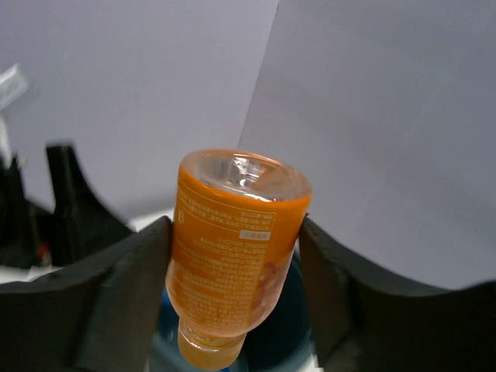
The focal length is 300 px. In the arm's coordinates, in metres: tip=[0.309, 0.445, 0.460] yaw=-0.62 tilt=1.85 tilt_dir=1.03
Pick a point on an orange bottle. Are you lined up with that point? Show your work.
Orange bottle: at (236, 248)
Going straight down, the gripper lands at: (235, 224)
Offset right in the image ~ -0.001 m
Offset up in the image ~ -0.028 m
Image right, in the arm's axes = (cos(yaw), sin(yaw)) = (cos(-0.62), sin(-0.62)) = (0.814, -0.581)
Image up, in the arm's axes = (-sin(yaw), cos(yaw)) = (0.581, 0.814)
Move = offset right * image right + offset up * image up = -0.001 * (0.814, -0.581) + (-0.028) * (0.581, 0.814) = (-0.017, -0.022) m
New position = tip + move = (0.309, 0.445) + (-0.017, -0.022) = (0.292, 0.423) m
Distance to move = sqrt((-0.017)**2 + (-0.022)**2) = 0.028 m
Lined up (within 0.02 m)? 0.028 >= 0.02, so no
